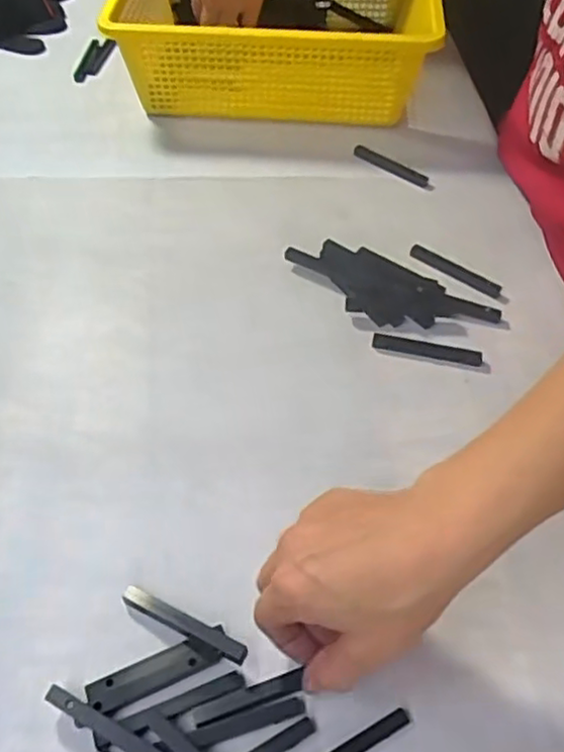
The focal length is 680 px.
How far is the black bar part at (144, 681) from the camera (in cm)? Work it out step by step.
Opposite edges: (88, 704), (210, 647)
Physical span ≈ 6.9 cm
Apparent span = sqrt((210 - 88)^2 + (704 - 647)^2) = 135 px
Distance from the camera = focal length * physical span / apparent span = 680 * 6.9 / 135 = 34.8 cm
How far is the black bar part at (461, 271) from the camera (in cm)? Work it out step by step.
Opposite edges: (410, 249), (501, 294)
Physical span ≈ 8.0 cm
Apparent span = sqrt((501 - 410)^2 + (294 - 249)^2) = 102 px
Distance from the camera = focal length * physical span / apparent span = 680 * 8.0 / 102 = 53.3 cm
